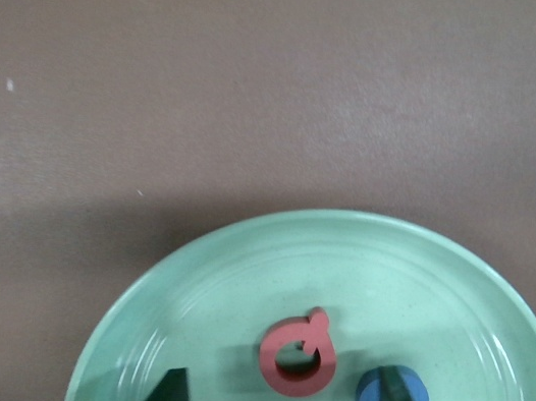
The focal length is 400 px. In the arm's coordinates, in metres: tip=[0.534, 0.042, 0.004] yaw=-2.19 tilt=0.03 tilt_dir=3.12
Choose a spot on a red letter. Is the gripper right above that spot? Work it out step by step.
Red letter: at (299, 357)
Where the gripper would land: (283, 380)
Offset right in the picture ~ 0.006 m
Offset up in the picture ~ 0.007 m
Picture right, in the arm's axes = (cos(yaw), sin(yaw)) = (cos(-2.19), sin(-2.19)) = (-0.580, -0.814)
Picture up, in the arm's axes = (-sin(yaw), cos(yaw)) = (0.814, -0.580)
Move = offset right * picture right + offset up * picture up = 0.006 * (-0.580, -0.814) + 0.007 * (0.814, -0.580) = (0.002, -0.009) m
Target = tip + move = (0.534, 0.042) + (0.002, -0.009) = (0.536, 0.033) m
Distance to move = sqrt(0.002**2 + (-0.009)**2) = 0.009 m
Lined up (within 0.02 m)? 0.009 < 0.02, so yes
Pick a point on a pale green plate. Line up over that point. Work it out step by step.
Pale green plate: at (428, 286)
Where the gripper would land: (283, 380)
Offset right in the picture ~ 0.060 m
Offset up in the picture ~ 0.038 m
Picture right, in the arm's axes = (cos(yaw), sin(yaw)) = (cos(-2.19), sin(-2.19)) = (-0.580, -0.814)
Picture up, in the arm's axes = (-sin(yaw), cos(yaw)) = (0.814, -0.580)
Move = offset right * picture right + offset up * picture up = 0.060 * (-0.580, -0.814) + 0.038 * (0.814, -0.580) = (-0.004, -0.071) m
Target = tip + move = (0.534, 0.042) + (-0.004, -0.071) = (0.530, -0.029) m
Distance to move = sqrt((-0.004)**2 + (-0.071)**2) = 0.071 m
Lined up already (within 0.02 m)? 0.071 >= 0.02, so no
